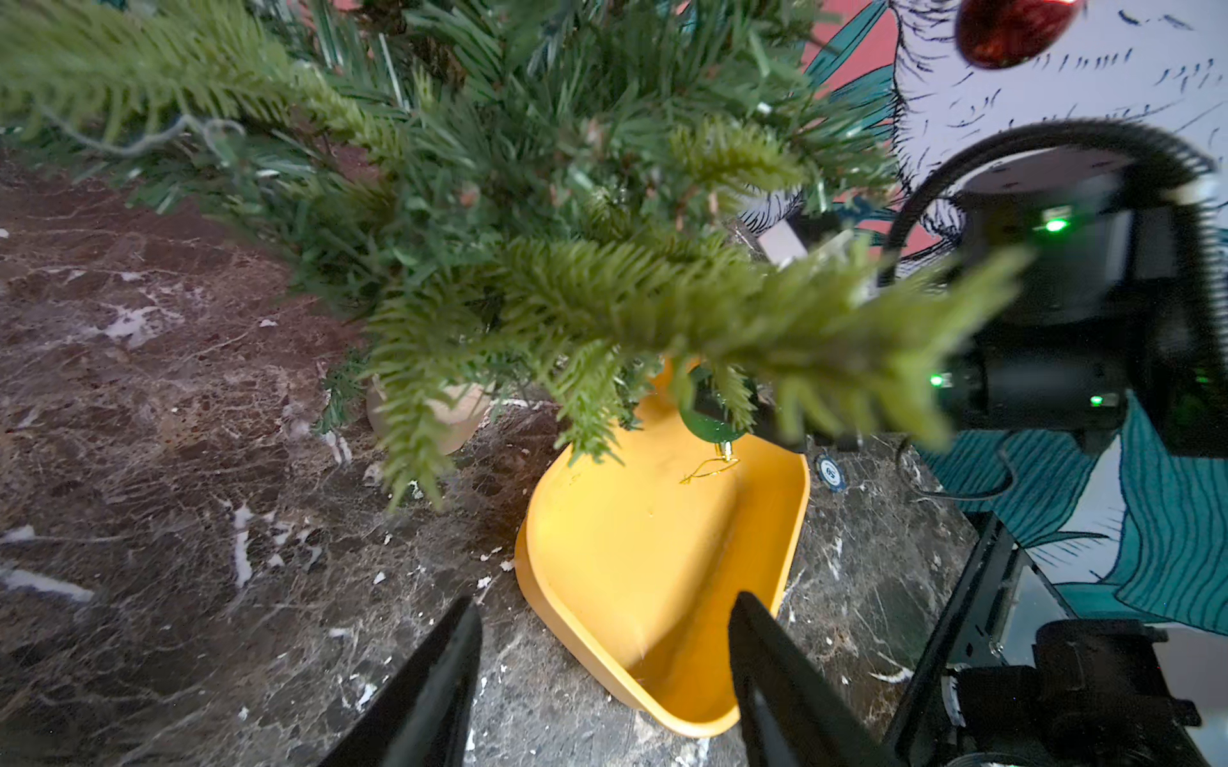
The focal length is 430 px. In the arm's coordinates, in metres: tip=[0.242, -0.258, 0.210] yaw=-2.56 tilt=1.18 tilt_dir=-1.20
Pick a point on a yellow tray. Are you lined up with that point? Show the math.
Yellow tray: pixel (664, 597)
Where the gripper would land if lowered straight down: (440, 683)
Gap right in the image ≈ 0.143 m
Gap up in the image ≈ 0.051 m
Image right, in the arm's axes = (cos(yaw), sin(yaw)) = (cos(-2.56), sin(-2.56)) = (-0.836, -0.549)
Image up, in the arm's axes = (-sin(yaw), cos(yaw)) = (0.549, -0.836)
Move = gap right · image right + gap up · image up = 0.143 · (-0.836, -0.549) + 0.051 · (0.549, -0.836) = (-0.092, -0.121) m
Target = tip + move = (0.242, -0.258) + (-0.092, -0.121) = (0.150, -0.379) m
Length of the move = √((-0.092)² + (-0.121)²) = 0.152 m
Lined up (within 0.02 m)? 0.152 ≥ 0.02, so no
